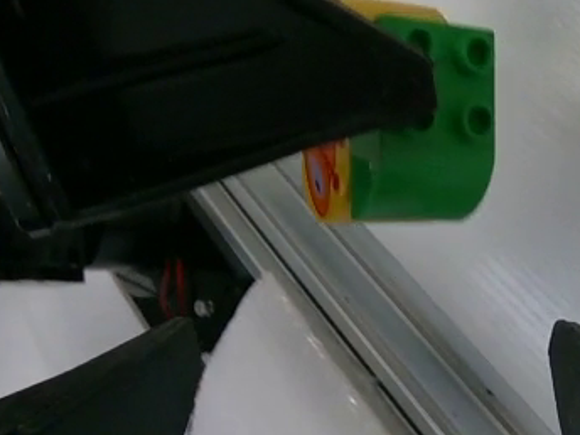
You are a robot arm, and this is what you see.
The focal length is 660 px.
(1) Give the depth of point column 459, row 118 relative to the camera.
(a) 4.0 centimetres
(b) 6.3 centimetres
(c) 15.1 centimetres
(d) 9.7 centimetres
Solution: c
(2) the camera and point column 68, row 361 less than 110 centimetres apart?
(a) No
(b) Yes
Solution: b
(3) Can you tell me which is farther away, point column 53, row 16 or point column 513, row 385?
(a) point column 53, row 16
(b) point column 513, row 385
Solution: b
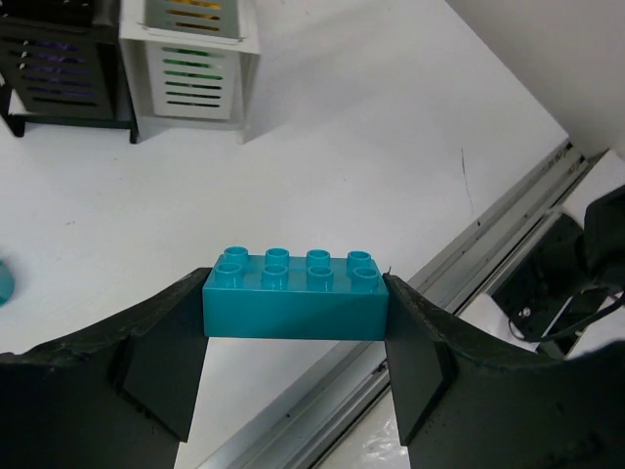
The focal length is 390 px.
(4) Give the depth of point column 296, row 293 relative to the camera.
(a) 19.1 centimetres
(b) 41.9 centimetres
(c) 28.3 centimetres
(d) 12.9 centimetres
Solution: d
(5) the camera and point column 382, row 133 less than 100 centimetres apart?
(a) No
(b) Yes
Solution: b
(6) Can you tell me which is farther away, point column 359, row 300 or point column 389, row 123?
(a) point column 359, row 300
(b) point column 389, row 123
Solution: b
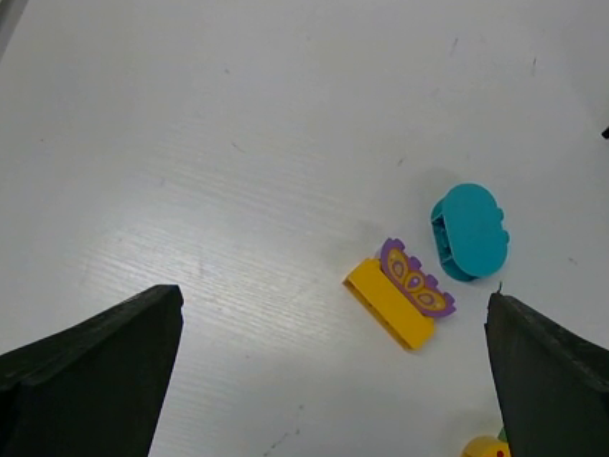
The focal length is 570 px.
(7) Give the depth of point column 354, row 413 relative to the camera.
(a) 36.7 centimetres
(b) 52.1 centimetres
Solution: a
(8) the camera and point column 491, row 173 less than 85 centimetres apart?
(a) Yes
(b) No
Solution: a
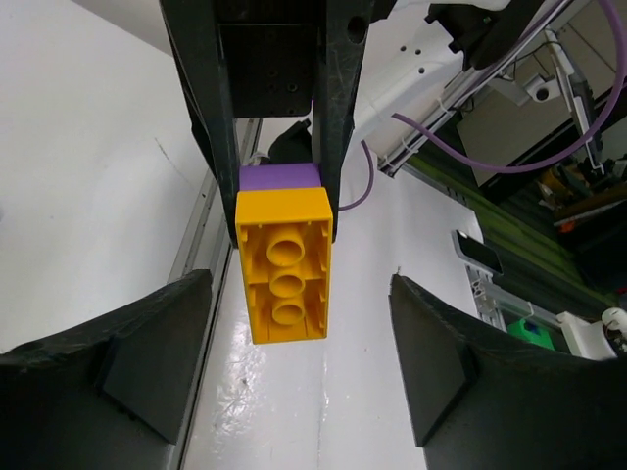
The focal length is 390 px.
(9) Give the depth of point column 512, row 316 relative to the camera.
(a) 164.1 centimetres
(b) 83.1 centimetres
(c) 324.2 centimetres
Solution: b
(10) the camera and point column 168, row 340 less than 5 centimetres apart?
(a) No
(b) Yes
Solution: a
